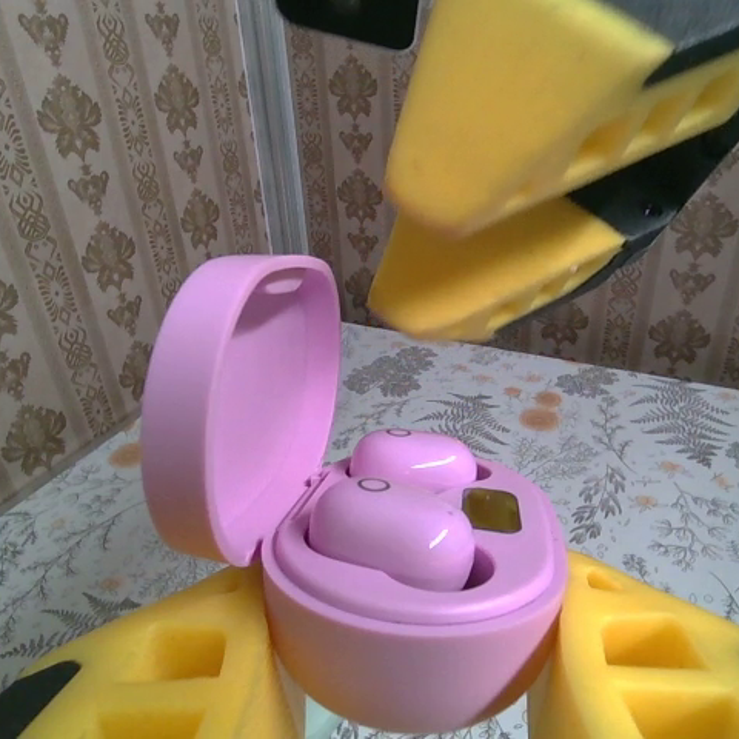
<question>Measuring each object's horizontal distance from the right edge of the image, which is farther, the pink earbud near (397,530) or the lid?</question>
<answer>the lid</answer>
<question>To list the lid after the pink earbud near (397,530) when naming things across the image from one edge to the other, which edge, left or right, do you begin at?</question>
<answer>right</answer>
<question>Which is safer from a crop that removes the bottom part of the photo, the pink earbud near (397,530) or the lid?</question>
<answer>the lid</answer>
